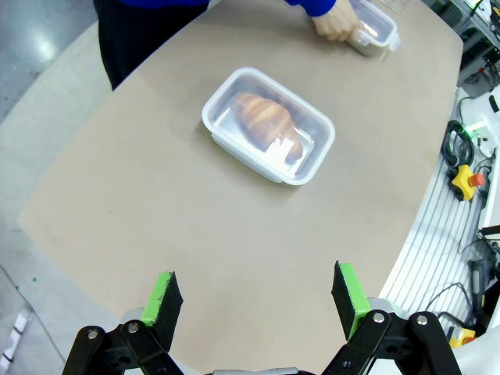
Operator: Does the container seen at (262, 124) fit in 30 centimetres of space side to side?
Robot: yes
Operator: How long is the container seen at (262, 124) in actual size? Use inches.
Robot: approx. 7.7 inches
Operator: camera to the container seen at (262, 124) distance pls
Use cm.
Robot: approx. 43.8 centimetres
